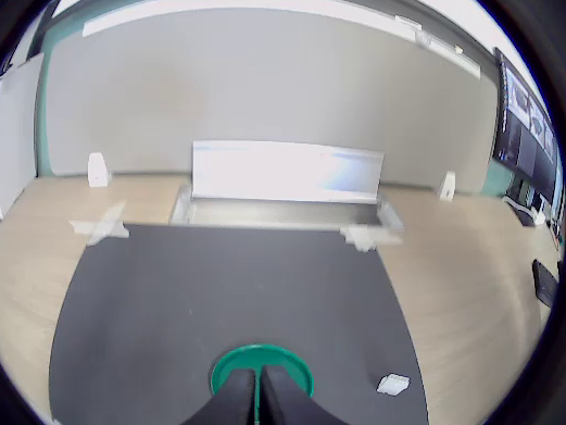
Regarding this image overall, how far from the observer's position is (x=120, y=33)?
1.038 ft

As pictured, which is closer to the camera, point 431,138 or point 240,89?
point 240,89

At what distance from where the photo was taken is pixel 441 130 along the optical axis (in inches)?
18.64

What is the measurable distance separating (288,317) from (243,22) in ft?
1.27

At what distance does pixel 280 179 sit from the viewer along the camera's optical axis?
0.48m

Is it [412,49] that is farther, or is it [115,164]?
[115,164]

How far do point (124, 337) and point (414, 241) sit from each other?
0.40 m

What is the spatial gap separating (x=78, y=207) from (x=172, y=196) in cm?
17.2

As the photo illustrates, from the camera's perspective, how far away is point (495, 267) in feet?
1.22

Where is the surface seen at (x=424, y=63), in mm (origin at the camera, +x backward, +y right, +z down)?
(-396, 251, -258)

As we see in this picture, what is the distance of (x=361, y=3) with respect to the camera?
1.155 feet

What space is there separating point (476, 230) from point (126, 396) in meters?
0.60

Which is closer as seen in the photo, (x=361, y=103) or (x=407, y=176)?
(x=361, y=103)

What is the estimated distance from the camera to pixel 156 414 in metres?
0.17

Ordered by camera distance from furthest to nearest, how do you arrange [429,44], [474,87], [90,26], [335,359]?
[474,87], [429,44], [90,26], [335,359]

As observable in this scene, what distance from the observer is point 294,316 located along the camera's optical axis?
291 millimetres

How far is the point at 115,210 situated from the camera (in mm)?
399

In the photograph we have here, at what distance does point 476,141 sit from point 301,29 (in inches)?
16.79

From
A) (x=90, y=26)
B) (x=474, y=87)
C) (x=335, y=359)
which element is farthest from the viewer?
(x=474, y=87)

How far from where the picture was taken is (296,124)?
0.46m

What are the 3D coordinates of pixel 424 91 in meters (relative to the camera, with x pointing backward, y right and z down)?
(-0.429, 0.251, -0.210)

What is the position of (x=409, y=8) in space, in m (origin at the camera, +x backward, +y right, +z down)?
(-0.344, 0.241, -0.374)

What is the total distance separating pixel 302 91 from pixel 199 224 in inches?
9.60
